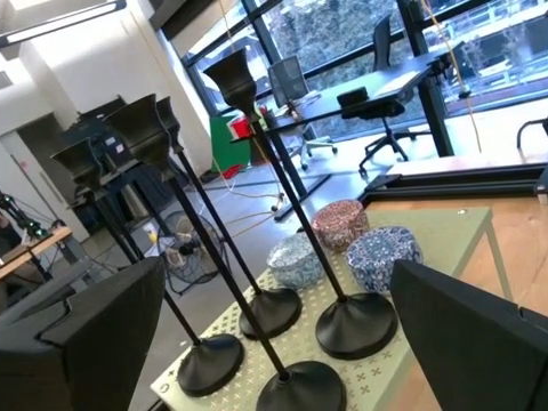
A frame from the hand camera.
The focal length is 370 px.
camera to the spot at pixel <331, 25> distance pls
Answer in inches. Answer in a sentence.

From the viewpoint of this photo, the spot at pixel <331, 25> is 138.3 inches away.

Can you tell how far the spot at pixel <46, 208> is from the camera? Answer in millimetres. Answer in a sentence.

The estimated depth of the spot at pixel <46, 208> from the camera is 4466 millimetres.

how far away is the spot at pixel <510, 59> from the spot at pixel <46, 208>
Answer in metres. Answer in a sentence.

In the real scene, the spot at pixel <46, 208> and the spot at pixel <510, 59> are separated by 5.066 metres, point to point.

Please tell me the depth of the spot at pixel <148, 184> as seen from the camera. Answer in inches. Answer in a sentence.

The spot at pixel <148, 184> has a depth from the camera of 134.5 inches.

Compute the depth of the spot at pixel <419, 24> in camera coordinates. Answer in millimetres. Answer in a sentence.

The camera sees the spot at pixel <419, 24> at a depth of 3195 millimetres.

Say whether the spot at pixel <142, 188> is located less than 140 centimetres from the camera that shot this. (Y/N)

N

